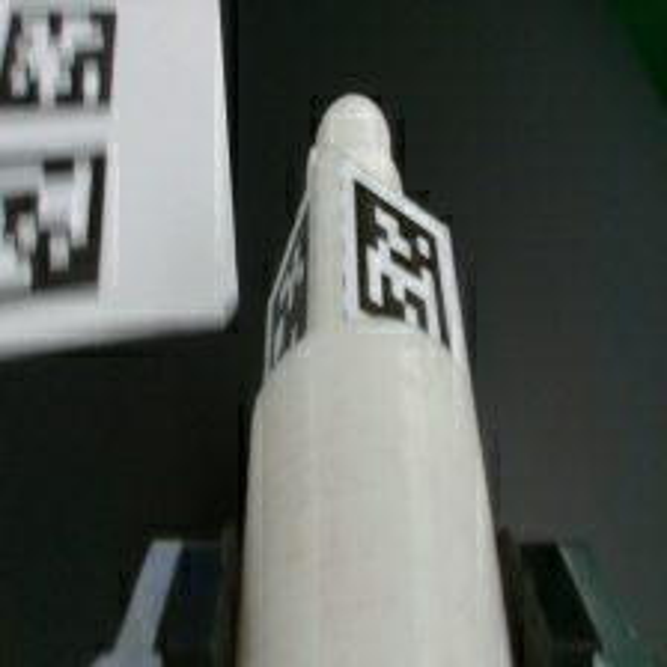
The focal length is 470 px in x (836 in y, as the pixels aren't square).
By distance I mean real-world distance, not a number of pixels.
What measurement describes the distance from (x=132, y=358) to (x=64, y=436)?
2.5 cm

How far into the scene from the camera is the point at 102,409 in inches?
6.12

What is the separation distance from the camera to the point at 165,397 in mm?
160

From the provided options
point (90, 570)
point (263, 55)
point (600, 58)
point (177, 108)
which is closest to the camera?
point (90, 570)

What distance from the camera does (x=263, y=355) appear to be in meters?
0.171

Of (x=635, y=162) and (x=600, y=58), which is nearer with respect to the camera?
(x=635, y=162)

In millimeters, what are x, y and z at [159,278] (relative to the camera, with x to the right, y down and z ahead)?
(-67, -10, 176)

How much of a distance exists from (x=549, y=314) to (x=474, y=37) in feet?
0.355

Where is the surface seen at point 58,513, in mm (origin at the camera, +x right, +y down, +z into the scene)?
(-85, 32, 142)

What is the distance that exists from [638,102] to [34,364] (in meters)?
0.294

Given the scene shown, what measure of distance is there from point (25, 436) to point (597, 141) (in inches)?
10.17

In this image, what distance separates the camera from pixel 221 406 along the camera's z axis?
16.2 cm

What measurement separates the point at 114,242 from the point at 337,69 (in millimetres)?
114

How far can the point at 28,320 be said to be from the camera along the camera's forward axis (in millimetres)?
163

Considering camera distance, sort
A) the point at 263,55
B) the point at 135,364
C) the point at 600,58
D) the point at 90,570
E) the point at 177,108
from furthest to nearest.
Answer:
the point at 600,58
the point at 263,55
the point at 177,108
the point at 135,364
the point at 90,570

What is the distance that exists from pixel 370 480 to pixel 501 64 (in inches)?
8.75

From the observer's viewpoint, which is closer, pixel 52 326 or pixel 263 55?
pixel 52 326

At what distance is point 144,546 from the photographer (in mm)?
142

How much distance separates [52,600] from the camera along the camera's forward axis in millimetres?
134

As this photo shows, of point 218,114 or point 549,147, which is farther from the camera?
point 549,147

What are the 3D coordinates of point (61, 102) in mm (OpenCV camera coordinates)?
(-118, -54, 200)

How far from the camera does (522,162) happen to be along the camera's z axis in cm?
22.7

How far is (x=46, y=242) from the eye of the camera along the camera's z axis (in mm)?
174
